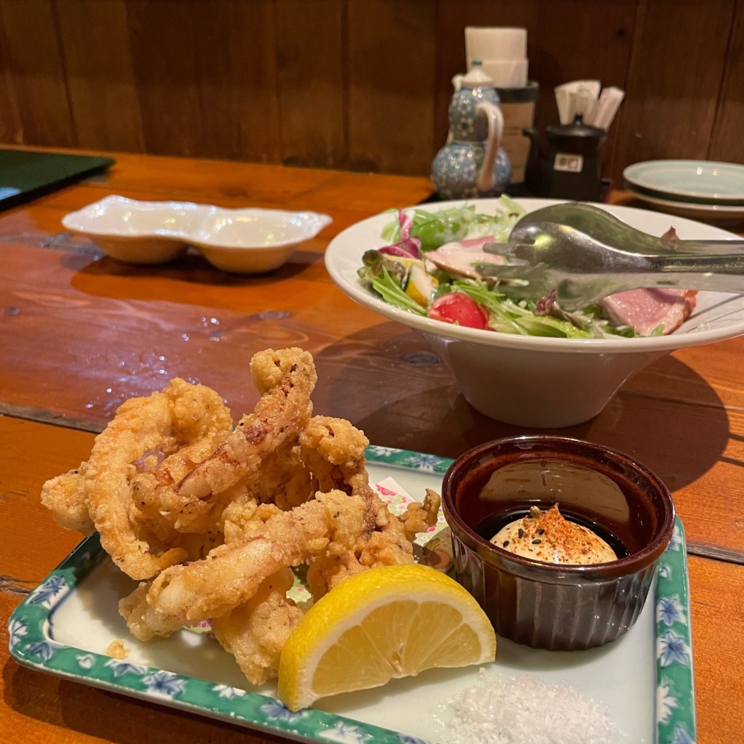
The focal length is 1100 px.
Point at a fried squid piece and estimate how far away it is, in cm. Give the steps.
Location: (235, 567)
Opposite edges: (128, 625), (360, 500)
Span in pixels = sqrt((360 - 128)^2 + (625 - 500)^2) = 264 px
True span ≈ 8.2 cm
Depth = focal length * true span / span in pixels = 1100 * 8.2 / 264 = 34.2 cm
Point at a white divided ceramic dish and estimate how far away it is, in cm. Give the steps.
Location: (195, 229)
Opposite edges: (62, 222), (330, 222)
Span in pixels = 330 - 62 = 268 px
True span ≈ 17.1 cm
Depth = focal length * true span / span in pixels = 1100 * 17.1 / 268 = 70.2 cm
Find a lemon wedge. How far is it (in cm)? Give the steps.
Location: (382, 633)
Opposite edges: (280, 663), (479, 606)
Span in pixels = sqrt((479 - 280)^2 + (663 - 606)^2) = 207 px
True span ≈ 6.4 cm
Depth = focal length * true span / span in pixels = 1100 * 6.4 / 207 = 34.0 cm
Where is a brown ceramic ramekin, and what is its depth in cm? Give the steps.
Location: (580, 500)
Opposite edges: (453, 464), (645, 598)
Span in pixels = sqrt((645 - 453)^2 + (598 - 464)^2) = 234 px
True span ≈ 7.9 cm
Depth = focal length * true span / span in pixels = 1100 * 7.9 / 234 = 37.1 cm
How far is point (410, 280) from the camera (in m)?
0.50
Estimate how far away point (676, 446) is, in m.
0.47
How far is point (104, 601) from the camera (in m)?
0.37
